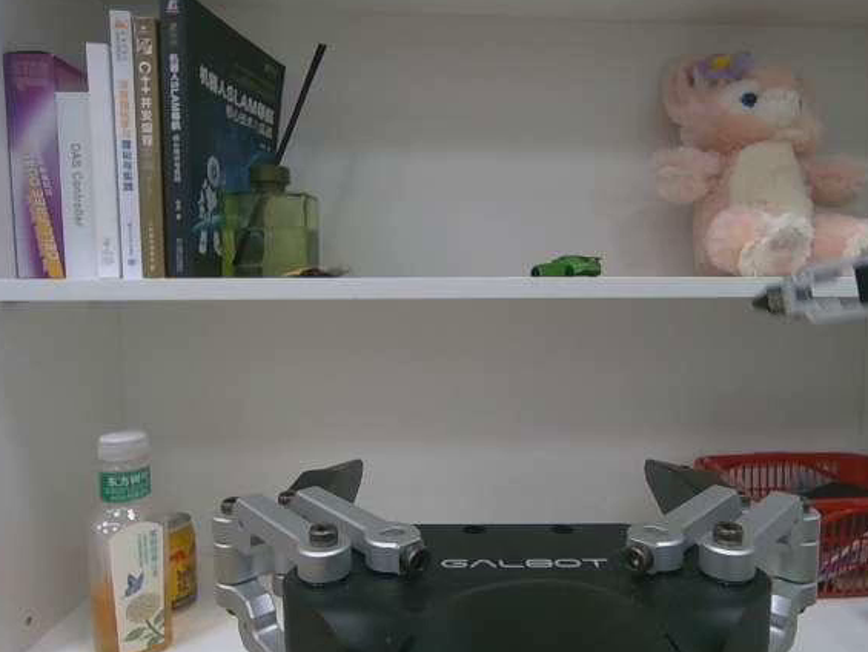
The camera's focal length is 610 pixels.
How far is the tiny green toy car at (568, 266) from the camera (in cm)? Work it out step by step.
Real size ≈ 7.3 cm
Opposite edges: (533, 266), (599, 266)
Size in pixels = 599 − 533 = 66 px
Distance from the camera = focal length × real size ÷ size in pixels = 610 × 7.3 ÷ 66 = 67.5 cm
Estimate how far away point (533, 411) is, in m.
0.786
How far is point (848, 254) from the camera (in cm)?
60.4
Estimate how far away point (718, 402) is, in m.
0.803
